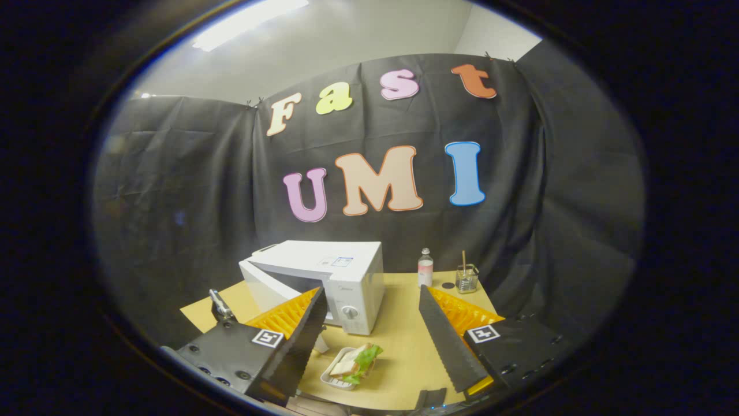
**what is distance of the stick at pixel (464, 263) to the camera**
640 millimeters or so.

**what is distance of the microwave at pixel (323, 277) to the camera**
414 millimeters or so.

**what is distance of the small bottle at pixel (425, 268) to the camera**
663 millimeters or so.

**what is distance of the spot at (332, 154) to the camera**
826 millimeters or so.

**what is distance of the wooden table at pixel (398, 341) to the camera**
392 millimeters or so.

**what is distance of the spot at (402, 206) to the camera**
775 millimeters or so.

